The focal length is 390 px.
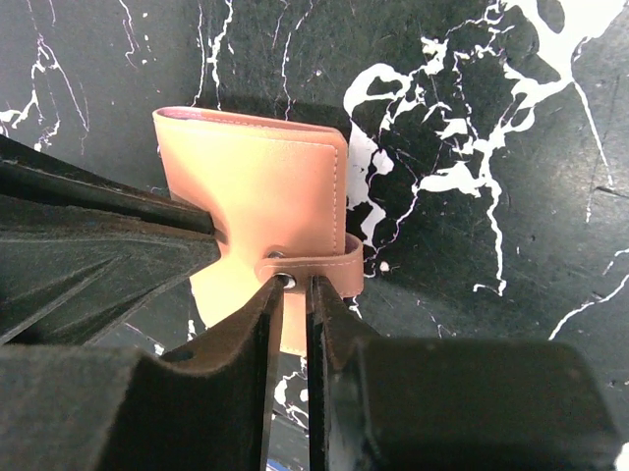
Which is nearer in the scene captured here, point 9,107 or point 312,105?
point 312,105

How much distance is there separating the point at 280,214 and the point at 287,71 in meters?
0.048

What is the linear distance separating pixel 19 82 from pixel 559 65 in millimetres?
225

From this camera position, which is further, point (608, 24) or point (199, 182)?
point (199, 182)

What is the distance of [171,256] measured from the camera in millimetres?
139

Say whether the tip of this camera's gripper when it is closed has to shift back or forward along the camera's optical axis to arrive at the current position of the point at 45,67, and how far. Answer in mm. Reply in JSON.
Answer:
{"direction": "forward", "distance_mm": 22}

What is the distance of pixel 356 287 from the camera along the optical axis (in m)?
0.149

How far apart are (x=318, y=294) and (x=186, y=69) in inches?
3.84

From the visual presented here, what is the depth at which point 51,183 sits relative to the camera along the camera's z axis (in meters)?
0.116

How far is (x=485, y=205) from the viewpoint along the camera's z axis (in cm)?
12.5

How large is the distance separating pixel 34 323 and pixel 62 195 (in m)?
0.043

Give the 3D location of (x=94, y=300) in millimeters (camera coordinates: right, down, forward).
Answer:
(-76, 21, 132)

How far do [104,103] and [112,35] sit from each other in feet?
0.102

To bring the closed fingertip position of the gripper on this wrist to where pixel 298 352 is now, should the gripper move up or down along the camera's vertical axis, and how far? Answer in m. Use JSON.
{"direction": "down", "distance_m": 0.035}

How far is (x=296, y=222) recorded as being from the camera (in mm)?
138

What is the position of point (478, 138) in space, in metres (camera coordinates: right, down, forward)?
(0.049, -0.030, 0.115)

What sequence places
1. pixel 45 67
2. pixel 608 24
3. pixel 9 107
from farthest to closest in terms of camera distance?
pixel 9 107, pixel 45 67, pixel 608 24

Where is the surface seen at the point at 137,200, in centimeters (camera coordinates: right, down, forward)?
(-6.2, -1.3, 13.3)

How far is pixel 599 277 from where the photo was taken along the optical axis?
122 millimetres

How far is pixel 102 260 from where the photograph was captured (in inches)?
4.85

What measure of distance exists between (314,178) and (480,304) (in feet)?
0.258

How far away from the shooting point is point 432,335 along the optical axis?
0.530 feet

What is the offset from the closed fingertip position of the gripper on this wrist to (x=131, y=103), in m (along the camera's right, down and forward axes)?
(-0.070, -0.074, 0.013)

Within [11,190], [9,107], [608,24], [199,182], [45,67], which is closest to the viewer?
[608,24]

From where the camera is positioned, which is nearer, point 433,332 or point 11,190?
point 11,190

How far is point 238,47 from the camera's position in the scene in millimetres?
131

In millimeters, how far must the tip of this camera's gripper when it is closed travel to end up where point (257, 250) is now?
19
